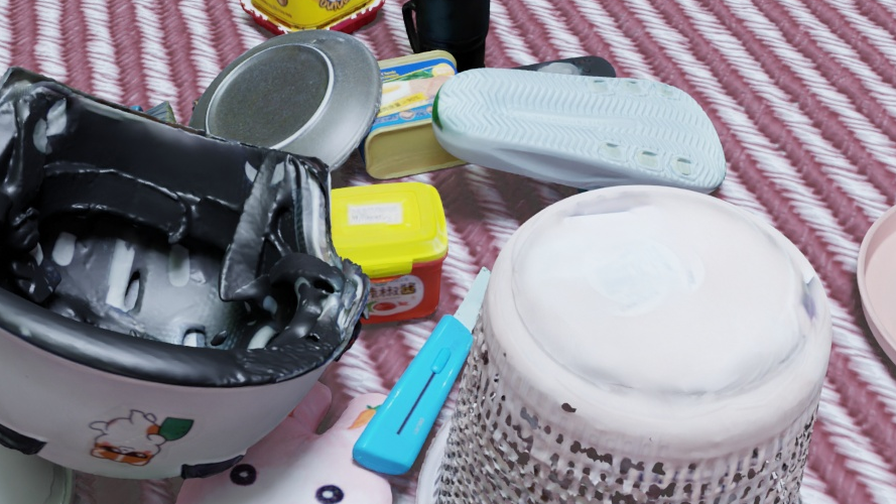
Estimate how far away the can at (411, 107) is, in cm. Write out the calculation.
Endpoints: (413, 54), (413, 175)
True span ≈ 9.9 cm
Apparent span = 175 - 54 = 121 px
Focal length ≈ 920 px
Distance from the camera = focal length × true span / apparent span = 920 × 9.9 / 121 = 75.3 cm
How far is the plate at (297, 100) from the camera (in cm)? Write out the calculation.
Endpoints: (215, 78), (373, 123)
True span ≈ 13.1 cm
Apparent span = √((373 - 215)² + (123 - 78)²) = 164 px
Distance from the camera = focal length × true span / apparent span = 920 × 13.1 / 164 = 73.5 cm
